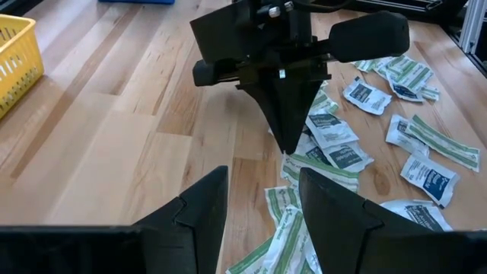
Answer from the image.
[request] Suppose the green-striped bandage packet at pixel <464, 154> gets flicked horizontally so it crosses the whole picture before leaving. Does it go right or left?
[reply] left
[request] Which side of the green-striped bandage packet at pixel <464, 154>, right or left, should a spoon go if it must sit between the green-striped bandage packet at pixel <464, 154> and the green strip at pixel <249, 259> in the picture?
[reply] left
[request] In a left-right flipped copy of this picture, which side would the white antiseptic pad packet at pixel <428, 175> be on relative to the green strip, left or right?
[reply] left
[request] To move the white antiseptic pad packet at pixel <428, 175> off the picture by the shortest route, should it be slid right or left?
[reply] right
